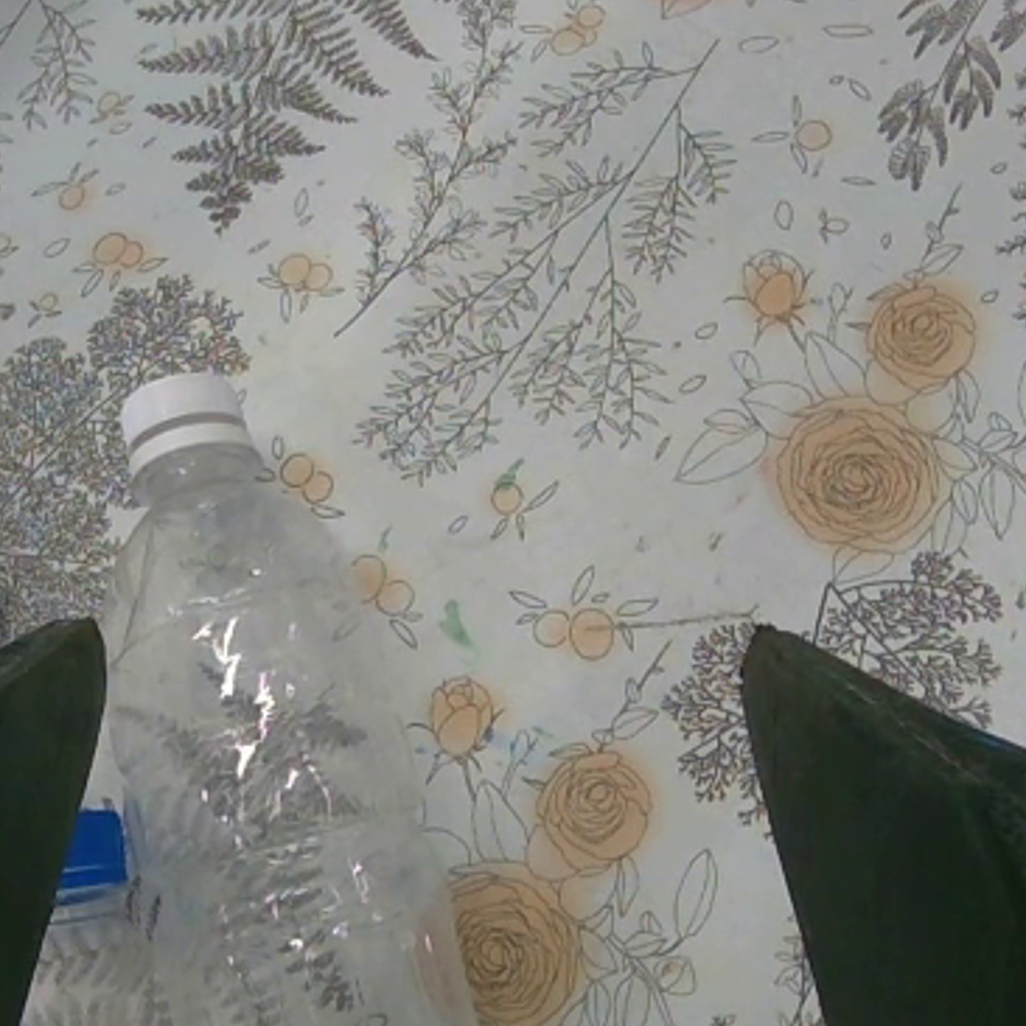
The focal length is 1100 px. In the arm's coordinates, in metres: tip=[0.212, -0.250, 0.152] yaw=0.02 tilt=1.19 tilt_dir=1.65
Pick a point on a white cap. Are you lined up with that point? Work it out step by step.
White cap: pixel (186, 410)
Going straight down, the gripper lands at: (514, 751)
Error right in the picture: about -0.072 m
Error up in the picture: about 0.076 m
Picture right, in the arm's axes = (cos(yaw), sin(yaw)) = (cos(0.02), sin(0.02)) = (1.000, 0.020)
Picture up, in the arm's axes = (-sin(yaw), cos(yaw)) = (-0.020, 1.000)
Move = error right * picture right + error up * picture up = -0.072 * (1.000, 0.020) + 0.076 * (-0.020, 1.000) = (-0.074, 0.075) m
New position = tip + move = (0.212, -0.250) + (-0.074, 0.075) = (0.138, -0.175) m
Length of the move = sqrt((-0.074)^2 + 0.075^2) = 0.105 m
Lined up (within 0.02 m)? 0.105 >= 0.02, so no
